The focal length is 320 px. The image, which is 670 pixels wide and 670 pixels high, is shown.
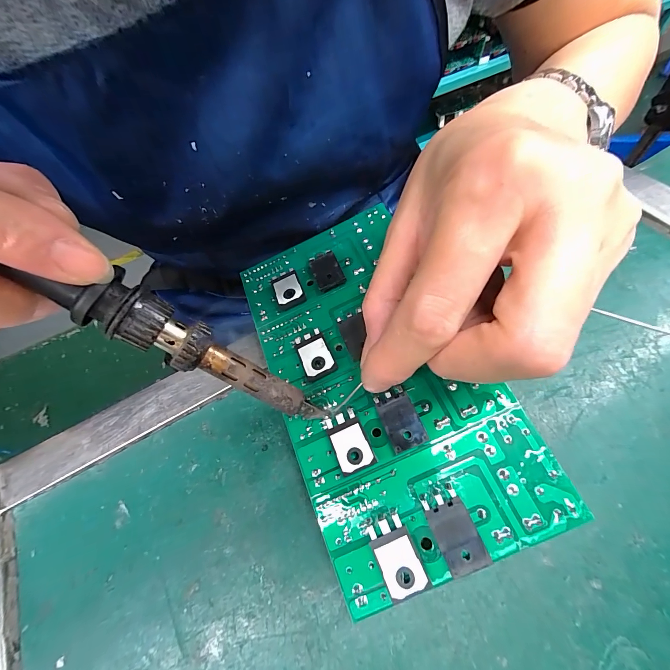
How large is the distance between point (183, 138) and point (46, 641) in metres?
0.220

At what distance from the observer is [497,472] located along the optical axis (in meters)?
0.127

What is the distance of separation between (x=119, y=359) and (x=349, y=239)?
46.20 inches

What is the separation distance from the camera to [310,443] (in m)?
0.145

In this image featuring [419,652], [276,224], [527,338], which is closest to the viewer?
[527,338]

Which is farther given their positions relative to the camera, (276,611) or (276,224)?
(276,224)

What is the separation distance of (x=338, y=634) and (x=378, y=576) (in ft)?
0.096

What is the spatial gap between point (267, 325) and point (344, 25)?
0.467ft

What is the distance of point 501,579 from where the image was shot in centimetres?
13.1

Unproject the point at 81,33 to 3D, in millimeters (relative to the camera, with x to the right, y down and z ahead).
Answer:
(-107, -127, 137)

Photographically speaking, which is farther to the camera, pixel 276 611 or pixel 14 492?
pixel 14 492

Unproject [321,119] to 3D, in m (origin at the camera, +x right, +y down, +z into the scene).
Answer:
(-0.007, -0.113, 0.170)

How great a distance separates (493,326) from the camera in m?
0.083

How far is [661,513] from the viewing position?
137 mm

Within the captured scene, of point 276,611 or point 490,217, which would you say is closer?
point 490,217

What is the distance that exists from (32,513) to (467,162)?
0.222 m

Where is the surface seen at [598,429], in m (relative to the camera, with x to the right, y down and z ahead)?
(0.127, 0.045, 0.156)

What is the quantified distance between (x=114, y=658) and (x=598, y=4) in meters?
0.408

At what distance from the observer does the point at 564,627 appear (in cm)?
12.2

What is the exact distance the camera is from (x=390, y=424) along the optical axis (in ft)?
0.450

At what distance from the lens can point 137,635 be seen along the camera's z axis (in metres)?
0.127

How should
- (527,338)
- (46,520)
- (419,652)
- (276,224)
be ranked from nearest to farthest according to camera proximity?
(527,338)
(419,652)
(46,520)
(276,224)

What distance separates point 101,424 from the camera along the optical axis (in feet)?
0.538
